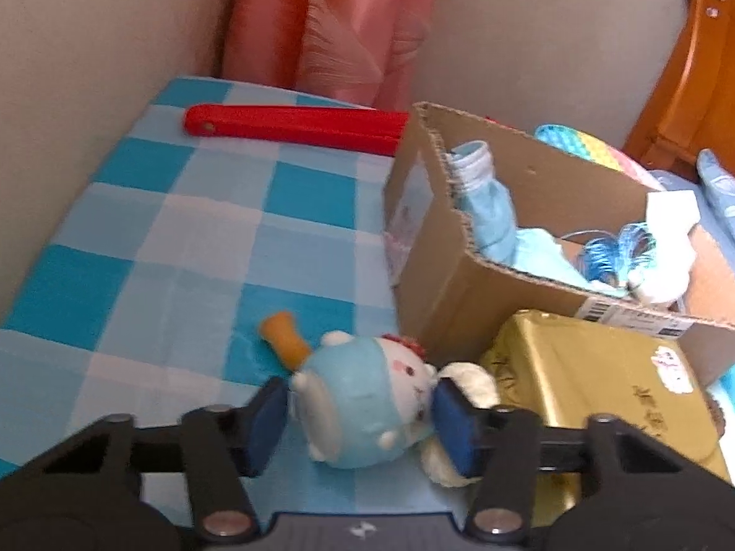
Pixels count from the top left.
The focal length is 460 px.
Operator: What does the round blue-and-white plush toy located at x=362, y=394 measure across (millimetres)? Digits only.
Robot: 43
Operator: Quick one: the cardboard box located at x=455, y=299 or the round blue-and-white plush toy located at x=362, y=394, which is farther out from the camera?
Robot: cardboard box
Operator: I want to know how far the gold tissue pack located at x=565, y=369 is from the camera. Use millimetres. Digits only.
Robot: 145
